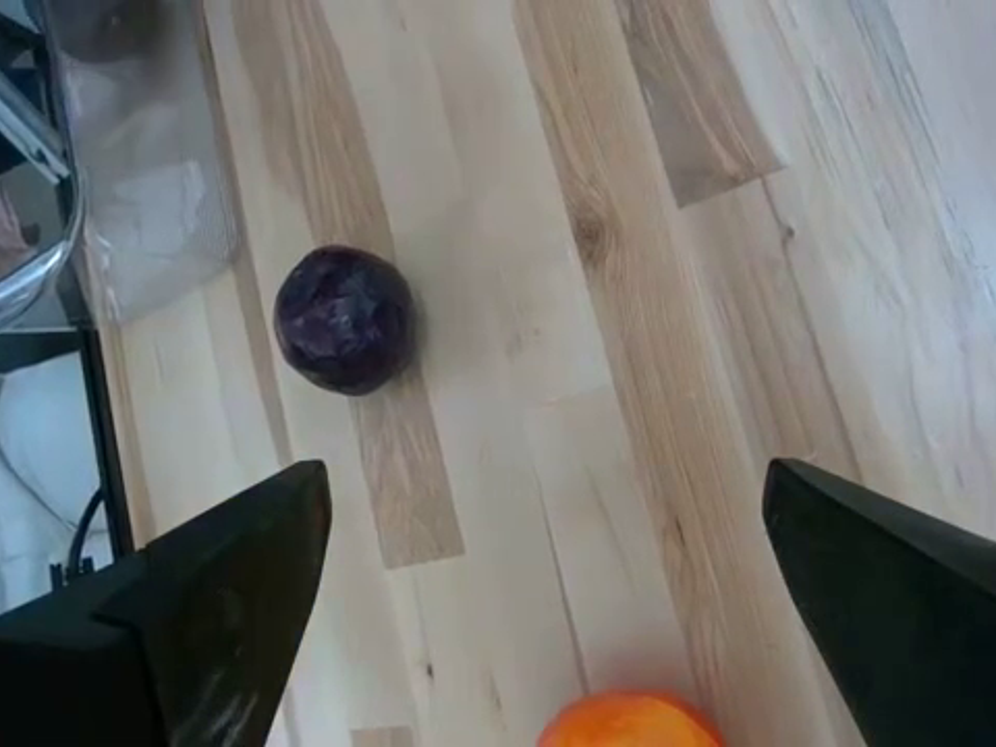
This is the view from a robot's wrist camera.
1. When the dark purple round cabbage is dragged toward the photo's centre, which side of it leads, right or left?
right
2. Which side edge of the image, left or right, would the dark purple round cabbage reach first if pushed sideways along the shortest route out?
left
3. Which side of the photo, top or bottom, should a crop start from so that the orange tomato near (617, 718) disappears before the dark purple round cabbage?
bottom
